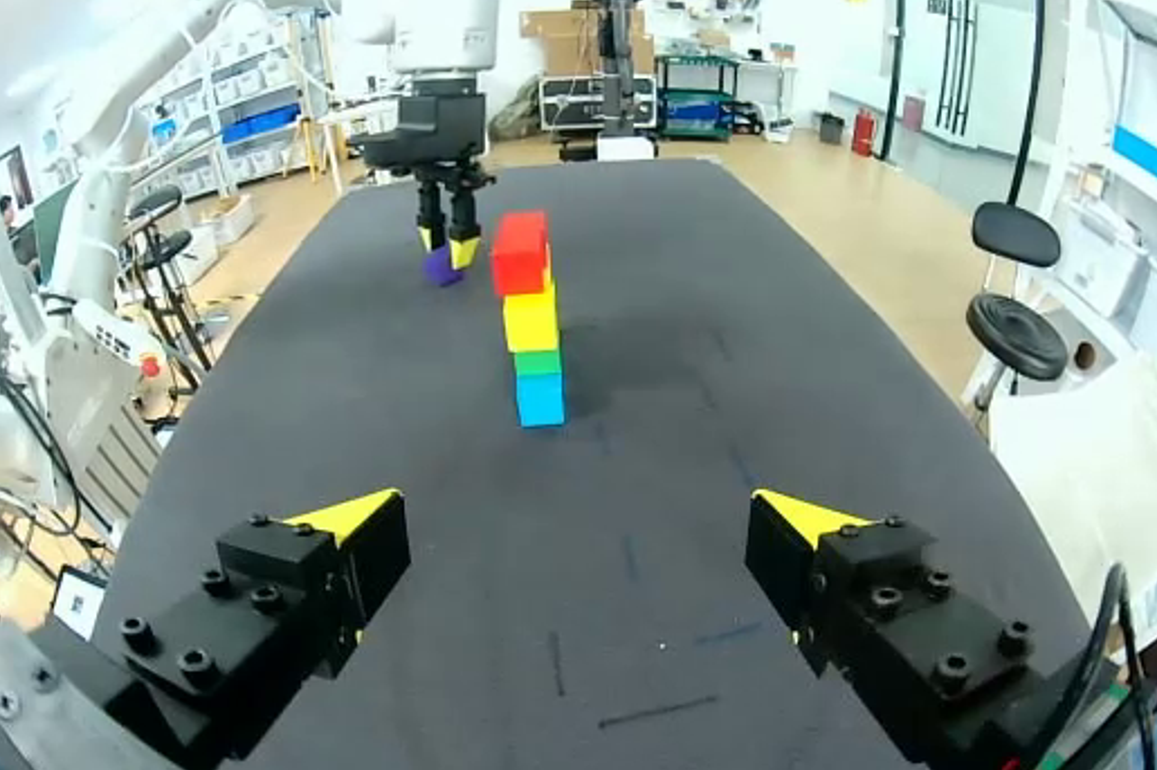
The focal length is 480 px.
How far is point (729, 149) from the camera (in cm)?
379.3
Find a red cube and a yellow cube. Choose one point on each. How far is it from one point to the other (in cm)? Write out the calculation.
Red cube: at (522, 236), depth: about 28.9 cm
Yellow cube: at (531, 326), depth: about 28.5 cm
Offset across the image: about 5.6 cm
Depth offset = 28.9 - 28.5 = 0.4 cm
Total distance = sqrt(offset across the image^2 + depth offset^2) = sqrt(5.6^2 + 0.4^2) = 5.6 cm
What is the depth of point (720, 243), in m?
0.54
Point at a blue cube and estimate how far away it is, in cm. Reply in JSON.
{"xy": [542, 391], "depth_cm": 30.9}
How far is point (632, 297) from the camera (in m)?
0.45
